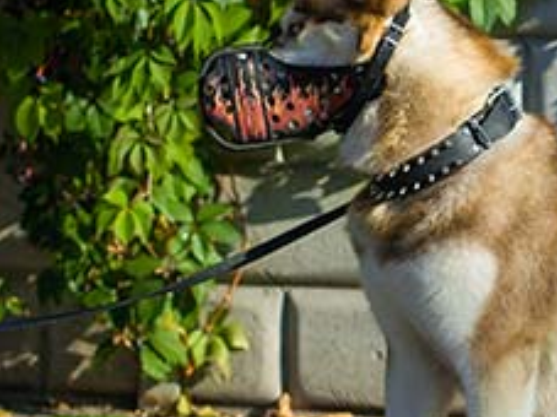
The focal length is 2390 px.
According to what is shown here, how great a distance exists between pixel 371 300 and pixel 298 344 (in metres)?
1.89

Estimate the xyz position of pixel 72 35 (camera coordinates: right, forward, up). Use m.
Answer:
(-0.63, 7.36, 0.53)

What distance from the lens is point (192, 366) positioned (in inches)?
296

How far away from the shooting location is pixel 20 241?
7783 millimetres

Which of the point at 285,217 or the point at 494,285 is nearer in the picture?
the point at 494,285

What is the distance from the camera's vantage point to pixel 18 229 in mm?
7780

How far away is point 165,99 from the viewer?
7269 mm

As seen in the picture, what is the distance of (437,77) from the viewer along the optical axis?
18.2 ft

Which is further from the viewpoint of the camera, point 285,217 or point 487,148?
point 285,217

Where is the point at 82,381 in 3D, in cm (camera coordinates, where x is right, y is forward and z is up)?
(-63, 777, -56)

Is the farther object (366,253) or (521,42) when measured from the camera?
(521,42)

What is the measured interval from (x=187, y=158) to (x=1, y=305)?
867 millimetres

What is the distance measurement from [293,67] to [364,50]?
0.17 metres

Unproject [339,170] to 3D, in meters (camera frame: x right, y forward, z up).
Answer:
(0.19, 7.39, 0.12)

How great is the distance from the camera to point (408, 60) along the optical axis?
5.53 m

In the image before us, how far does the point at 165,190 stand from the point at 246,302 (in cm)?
51

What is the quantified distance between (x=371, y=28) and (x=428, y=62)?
0.56 ft

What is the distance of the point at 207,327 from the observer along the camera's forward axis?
754 centimetres

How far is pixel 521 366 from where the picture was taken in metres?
5.42

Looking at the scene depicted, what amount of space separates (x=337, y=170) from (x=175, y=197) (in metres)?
0.51

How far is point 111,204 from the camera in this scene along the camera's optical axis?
23.9 feet
